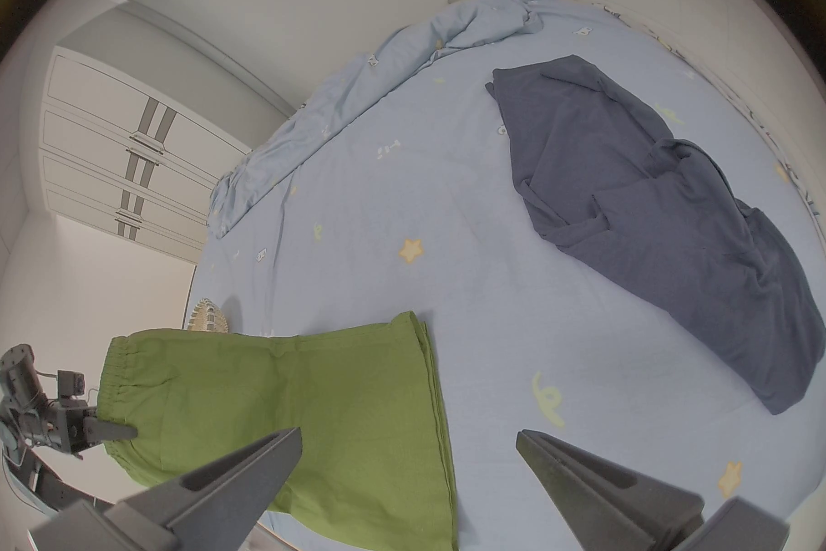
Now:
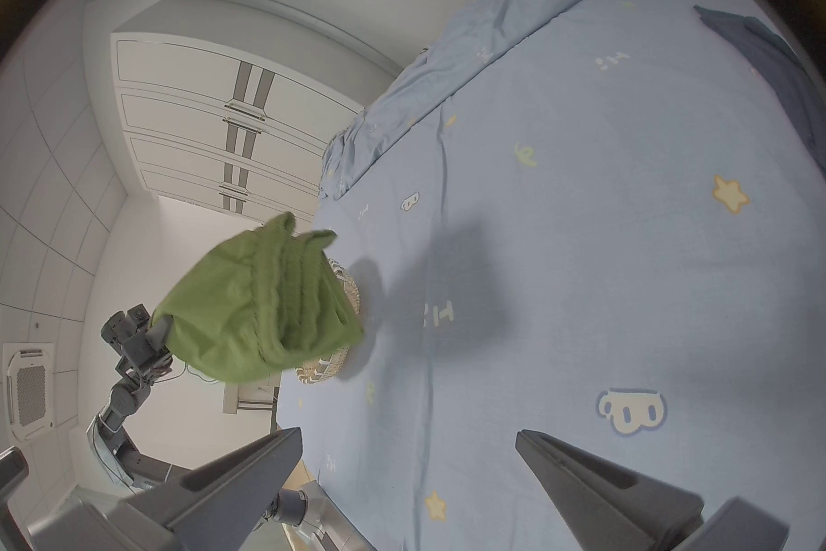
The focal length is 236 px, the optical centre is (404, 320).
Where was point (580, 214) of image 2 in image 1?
[330, 273]
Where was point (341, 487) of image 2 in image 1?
hidden
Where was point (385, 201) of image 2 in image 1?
[248, 250]
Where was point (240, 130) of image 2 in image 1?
[141, 160]
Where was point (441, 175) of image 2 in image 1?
[278, 237]
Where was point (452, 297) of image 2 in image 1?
[274, 326]
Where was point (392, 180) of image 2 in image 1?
[254, 233]
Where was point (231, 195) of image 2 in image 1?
[126, 221]
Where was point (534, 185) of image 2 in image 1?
[316, 252]
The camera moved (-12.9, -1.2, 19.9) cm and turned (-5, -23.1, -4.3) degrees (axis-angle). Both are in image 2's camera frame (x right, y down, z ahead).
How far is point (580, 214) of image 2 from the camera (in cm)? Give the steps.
In image 1: (330, 273)
Lens distortion: too large to triangulate
Depth by eye ≈ 18.2 cm
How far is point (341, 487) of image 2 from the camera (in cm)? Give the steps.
In image 1: hidden, so can't triangulate
Depth by eye ≈ 41.3 cm
